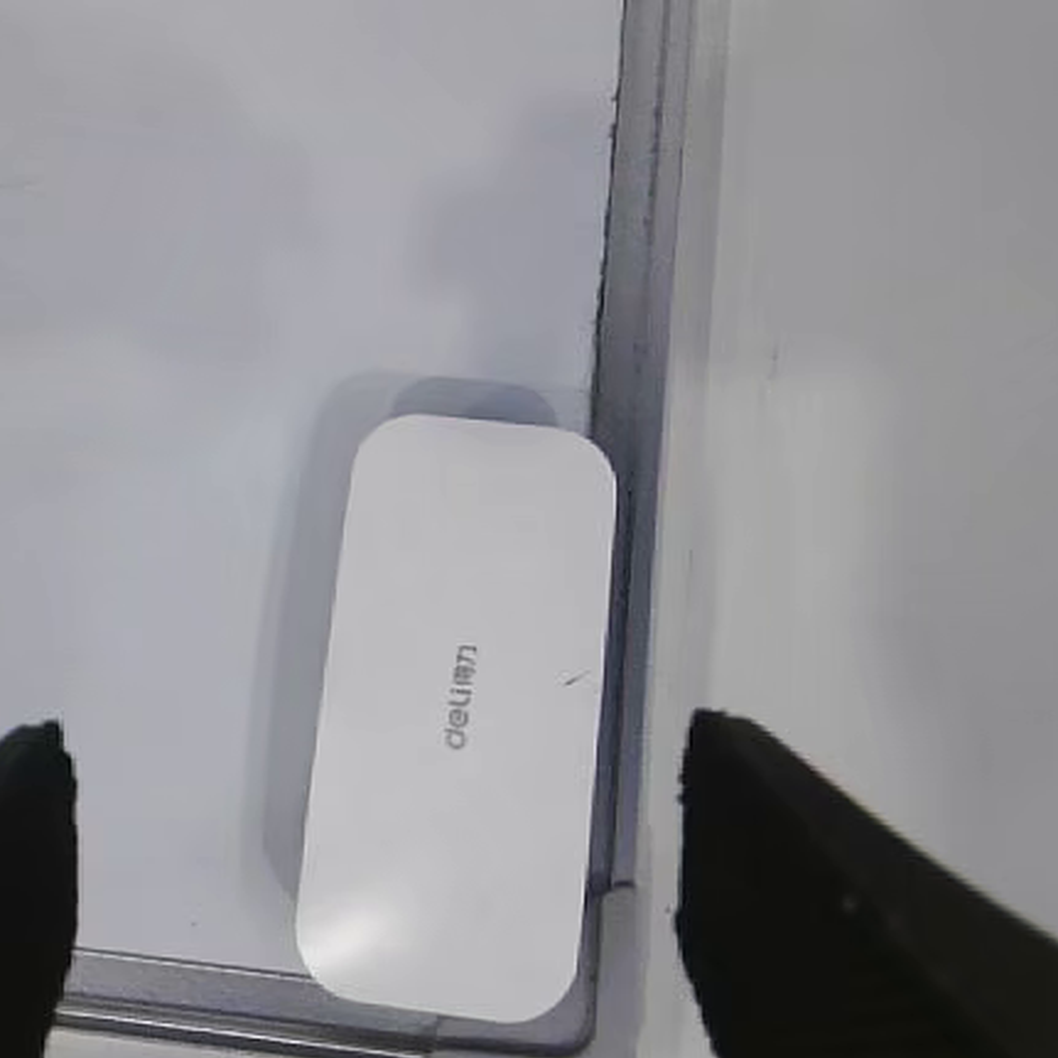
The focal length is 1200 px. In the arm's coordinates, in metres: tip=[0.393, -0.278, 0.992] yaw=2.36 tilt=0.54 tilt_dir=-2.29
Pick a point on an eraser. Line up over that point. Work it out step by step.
Eraser: at (457, 718)
Going straight down, the gripper lands at: (385, 735)
Offset right in the picture: about 0.015 m
Offset up in the picture: about 0.003 m
Picture right, in the arm's axes = (cos(yaw), sin(yaw)) = (cos(2.36), sin(2.36)) = (-0.710, 0.704)
Picture up, in the arm's axes = (-sin(yaw), cos(yaw)) = (-0.704, -0.710)
Move = offset right * picture right + offset up * picture up = 0.015 * (-0.710, 0.704) + 0.003 * (-0.704, -0.710) = (-0.013, 0.008) m
New position = tip + move = (0.393, -0.278) + (-0.013, 0.008) = (0.380, -0.270) m
Length of the move = sqrt((-0.013)^2 + 0.008^2) = 0.015 m
Lined up before moving (within 0.02 m)? 0.015 < 0.02, so yes
